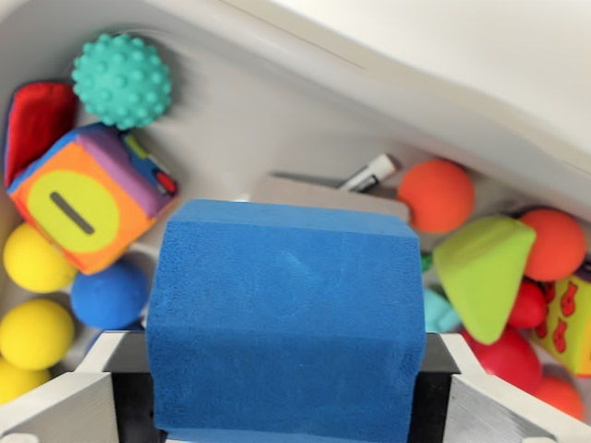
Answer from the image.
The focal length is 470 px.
### What's the range from the camera to the spot at pixel (x=455, y=202)?
A) 364 mm
B) 771 mm
A) 364 mm

### What's the range from the camera to the spot at pixel (x=542, y=318)?
A) 206 mm
B) 404 mm
B) 404 mm

### What's the range from the camera to the spot at pixel (x=547, y=136)?
A) 840 mm
B) 3571 mm
C) 407 mm
D) 1732 mm
C) 407 mm

### What's the range from the camera to the spot at pixel (x=414, y=84)?
A) 737 mm
B) 389 mm
C) 2655 mm
D) 1399 mm
B) 389 mm

